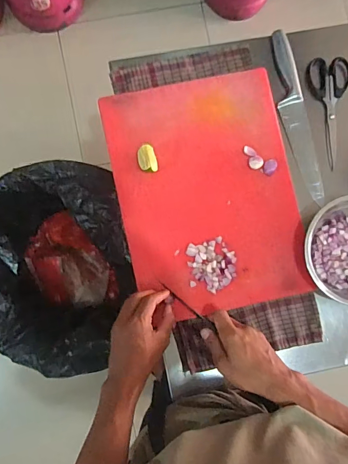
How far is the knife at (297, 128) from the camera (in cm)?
64.0
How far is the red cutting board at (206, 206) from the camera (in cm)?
61.7
